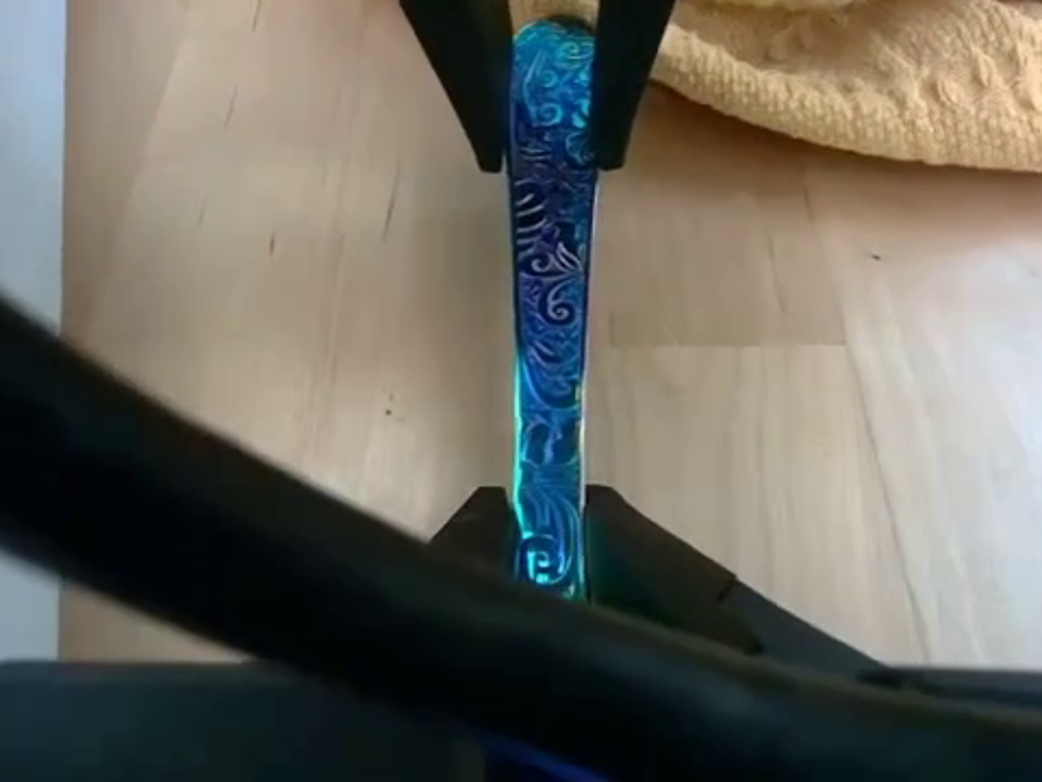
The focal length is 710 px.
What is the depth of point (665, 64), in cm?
13.6
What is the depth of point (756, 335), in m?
0.124
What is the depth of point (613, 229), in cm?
13.6
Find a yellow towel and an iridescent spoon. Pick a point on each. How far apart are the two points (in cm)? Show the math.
Yellow towel: at (949, 83), depth: about 12.5 cm
Iridescent spoon: at (552, 174), depth: about 12.0 cm
Difference across the image: about 7.5 cm
Depth difference = 12.5 - 12.0 = 0.5 cm
Total distance = sqrt(difference across the image^2 + depth difference^2) = sqrt(7.5^2 + 0.5^2) = 7.5 cm
